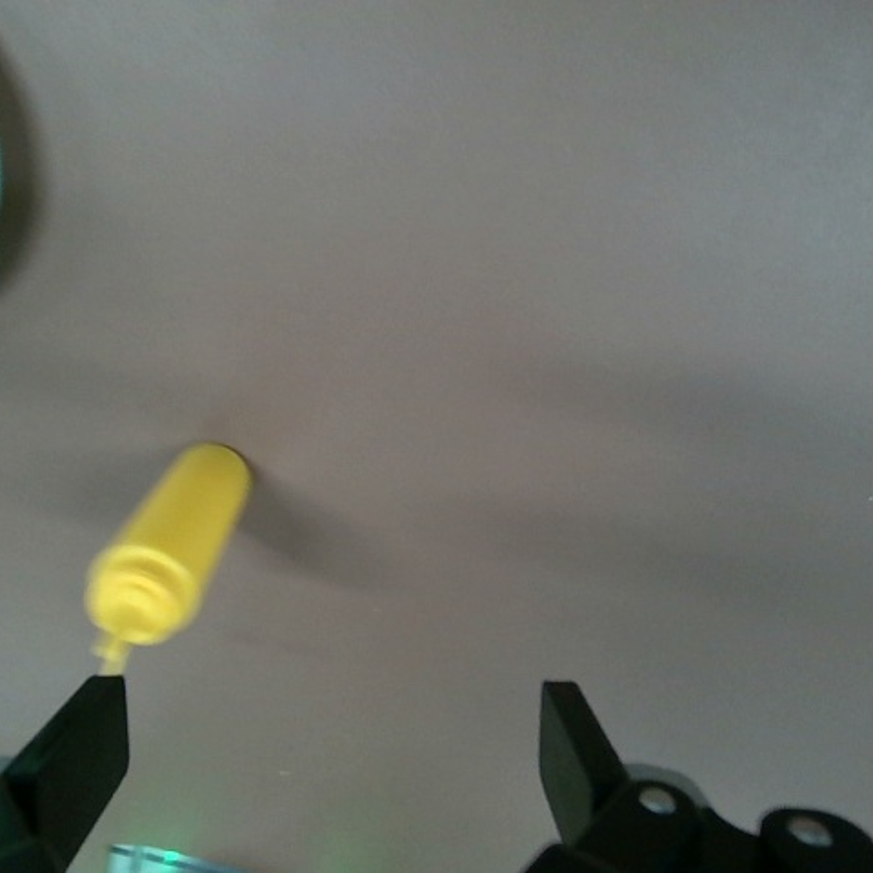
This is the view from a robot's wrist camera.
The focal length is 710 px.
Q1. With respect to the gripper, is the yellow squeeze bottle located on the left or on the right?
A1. left

